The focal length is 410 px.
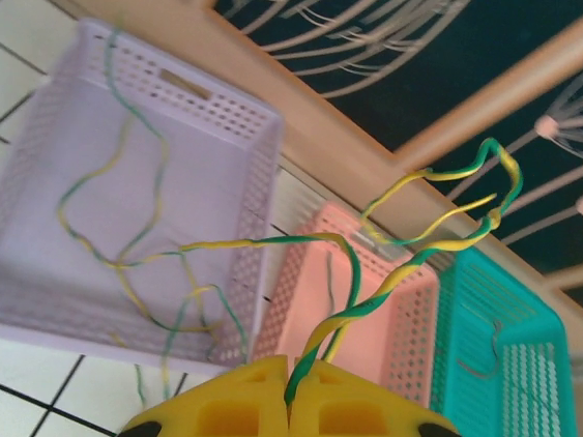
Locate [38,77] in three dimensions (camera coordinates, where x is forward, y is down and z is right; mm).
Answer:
(465, -163, -291)

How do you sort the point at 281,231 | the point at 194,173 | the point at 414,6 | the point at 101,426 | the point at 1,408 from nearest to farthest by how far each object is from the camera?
the point at 1,408
the point at 101,426
the point at 414,6
the point at 194,173
the point at 281,231

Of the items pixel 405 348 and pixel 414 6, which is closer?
pixel 414 6

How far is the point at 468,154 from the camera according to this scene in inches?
21.72

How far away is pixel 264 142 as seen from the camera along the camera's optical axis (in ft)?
1.795

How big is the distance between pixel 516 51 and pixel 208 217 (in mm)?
391

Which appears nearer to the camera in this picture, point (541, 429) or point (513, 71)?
point (513, 71)

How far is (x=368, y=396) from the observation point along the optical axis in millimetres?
72

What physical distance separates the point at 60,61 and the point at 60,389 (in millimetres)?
318

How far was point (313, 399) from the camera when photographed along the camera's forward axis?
7.1 centimetres

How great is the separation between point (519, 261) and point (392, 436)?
2.341ft

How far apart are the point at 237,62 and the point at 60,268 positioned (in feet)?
1.107

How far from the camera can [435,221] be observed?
2.148 feet

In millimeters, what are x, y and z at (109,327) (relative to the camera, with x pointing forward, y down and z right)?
(399, 109, -181)

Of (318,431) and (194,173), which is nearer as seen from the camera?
(318,431)

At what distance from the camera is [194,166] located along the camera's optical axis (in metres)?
0.527

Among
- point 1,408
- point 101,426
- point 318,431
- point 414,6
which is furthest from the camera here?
point 414,6

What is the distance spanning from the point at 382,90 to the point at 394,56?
47 millimetres

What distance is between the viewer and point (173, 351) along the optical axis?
424 mm

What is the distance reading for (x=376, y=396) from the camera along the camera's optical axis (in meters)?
0.072

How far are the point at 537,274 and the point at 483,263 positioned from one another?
5.86 inches

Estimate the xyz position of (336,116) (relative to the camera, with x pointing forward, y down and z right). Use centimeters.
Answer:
(56.9, -14.0, 6.1)

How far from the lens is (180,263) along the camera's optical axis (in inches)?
18.41
